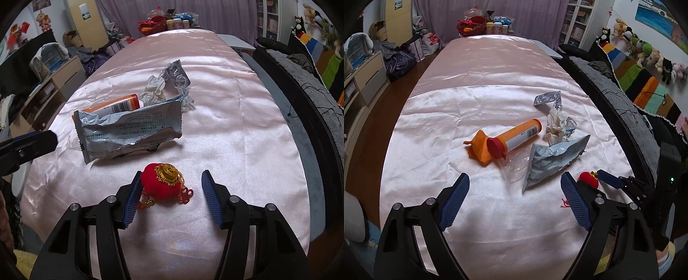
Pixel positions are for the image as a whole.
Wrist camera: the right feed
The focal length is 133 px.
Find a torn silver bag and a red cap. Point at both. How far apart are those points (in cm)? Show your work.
Torn silver bag: at (550, 159), depth ≈ 16.3 cm
Red cap: at (495, 148), depth ≈ 17.4 cm
Gap across the image ≈ 7.2 cm
Depth gap = 17.4 - 16.3 = 1.1 cm
Straight-line distance = √(gap across the image² + depth gap²) = √(7.2² + 1.1²) = 7.3 cm
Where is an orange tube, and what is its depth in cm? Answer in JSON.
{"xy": [516, 138], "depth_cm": 18.7}
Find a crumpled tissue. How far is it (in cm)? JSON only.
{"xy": [556, 125], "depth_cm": 21.8}
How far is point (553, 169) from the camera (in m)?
0.170
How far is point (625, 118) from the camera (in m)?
0.710
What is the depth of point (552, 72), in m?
0.418
